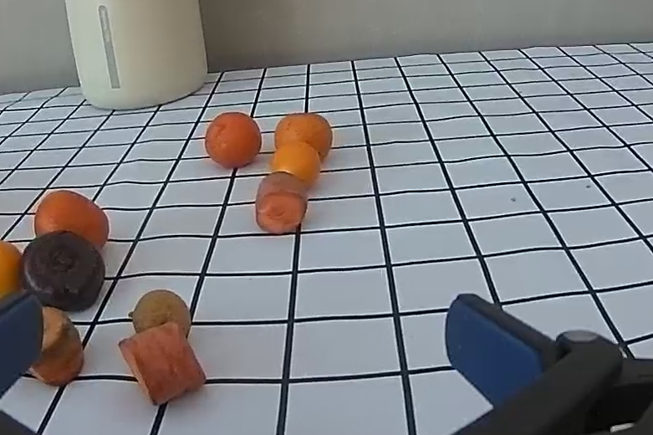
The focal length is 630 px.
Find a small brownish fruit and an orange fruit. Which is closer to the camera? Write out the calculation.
Small brownish fruit: pixel (162, 311), depth ≈ 25.1 cm
Orange fruit: pixel (72, 219), depth ≈ 32.2 cm
Compare the depths: 25.1 < 32.2
Closer: small brownish fruit
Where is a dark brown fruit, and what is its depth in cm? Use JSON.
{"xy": [63, 271], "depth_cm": 29.0}
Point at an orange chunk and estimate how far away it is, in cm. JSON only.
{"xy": [164, 365], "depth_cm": 22.2}
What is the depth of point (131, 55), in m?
0.568
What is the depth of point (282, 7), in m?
0.674
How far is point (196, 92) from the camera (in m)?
0.616
